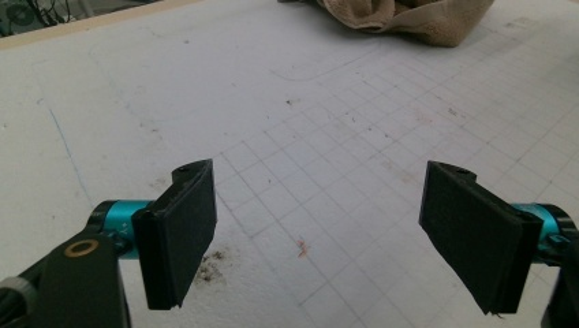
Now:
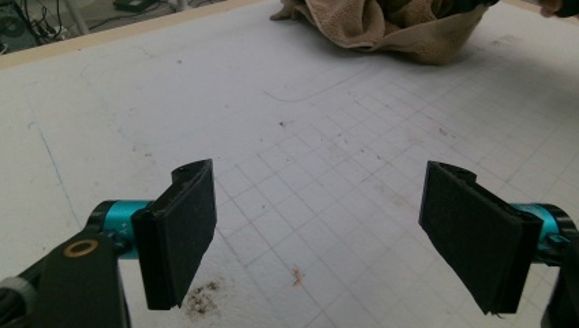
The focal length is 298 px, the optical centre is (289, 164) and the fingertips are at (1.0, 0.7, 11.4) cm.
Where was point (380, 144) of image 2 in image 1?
[388, 122]
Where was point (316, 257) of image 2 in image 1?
[321, 230]
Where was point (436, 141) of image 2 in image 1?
[446, 121]
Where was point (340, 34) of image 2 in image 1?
[349, 14]
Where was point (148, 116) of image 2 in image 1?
[155, 94]
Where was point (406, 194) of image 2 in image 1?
[413, 171]
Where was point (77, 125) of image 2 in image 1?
[85, 101]
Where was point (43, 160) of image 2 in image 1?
[52, 134]
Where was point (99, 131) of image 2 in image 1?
[106, 108]
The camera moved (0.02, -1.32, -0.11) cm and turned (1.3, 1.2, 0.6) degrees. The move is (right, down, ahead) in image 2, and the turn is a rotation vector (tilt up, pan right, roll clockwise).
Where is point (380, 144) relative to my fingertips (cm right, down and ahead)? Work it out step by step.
Match in image 1: (388, 122)
Lens distortion: small
Without the rotation = (388, 122) rotated by (-1.3, -1.2, -0.6) degrees = (380, 128)
Disparity in y = 128 - 144 = -16 px
Pixels from centre = 128 - 164 = -36 px
Depth = (focal length × move down - pixels from centre × move ahead) / disparity = (298 × (-1.32) - (-36) × (-0.11)) / (-16) = (-393.36 - 3.96) / (-16) = -397.32 / (-16) = 24.8 cm
Right of the camera = (x - centre x) × depth / focal length = (380 - 289) × 24.8 / 298 = 7.6 cm
Down from the camera = (y - centre y) × depth / focal length = (144 - 164) × 24.8 / 298 = -1.7 cm
From the fingertips = (right, down, depth) - fingertips = (7.6, -1.7, 24.8) - (1.0, 0.7, 11.4) = (6.6, -2.4, 13.4) cm
Is that point where the fingertips would close? no
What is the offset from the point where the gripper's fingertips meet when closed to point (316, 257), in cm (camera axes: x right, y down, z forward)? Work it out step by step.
Match in image 1: (321, 230)
Lens distortion: small
Without the rotation = (321, 230) rotated by (-1.3, -1.2, -0.6) degrees = (316, 237)
Disparity in y = 237 - 257 = -20 px
Pixels from centre = 237 - 164 = 73 px
Depth = (focal length × move down - pixels from centre × move ahead) / disparity = (298 × (-1.32) - 73 × (-0.11)) / (-20) = (-393.36 - (-8.03)) / (-20) = -385.33 / (-20) = 19.3 cm
Right of the camera = (x - centre x) × depth / focal length = (316 - 289) × 19.3 / 298 = 1.7 cm
Down from the camera = (y - centre y) × depth / focal length = (257 - 164) × 19.3 / 298 = 6.0 cm
From the fingertips = (right, down, depth) - fingertips = (1.7, 6.0, 19.3) - (1.0, 0.7, 11.4) = (0.7, 5.3, 7.9) cm
Is that point where the fingertips would close? no
